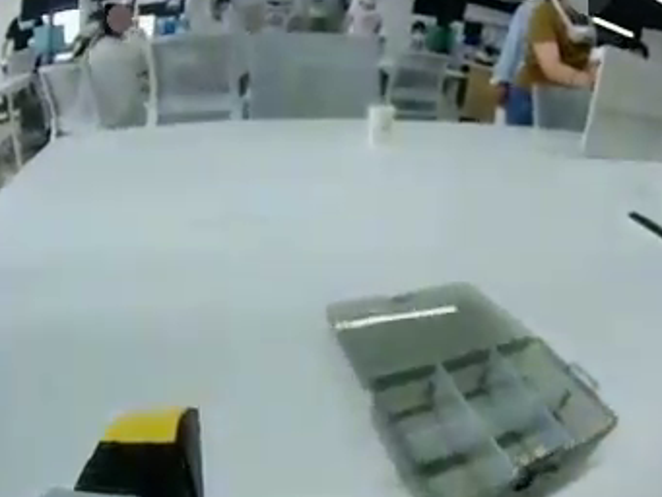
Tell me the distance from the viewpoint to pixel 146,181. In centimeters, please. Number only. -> 72.5
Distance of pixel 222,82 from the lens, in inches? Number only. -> 69.3
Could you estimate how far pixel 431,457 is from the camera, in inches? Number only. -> 11.0
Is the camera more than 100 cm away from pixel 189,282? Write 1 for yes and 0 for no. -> 0
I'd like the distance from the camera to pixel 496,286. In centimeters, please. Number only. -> 47.7
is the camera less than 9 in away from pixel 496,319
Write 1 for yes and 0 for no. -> 0
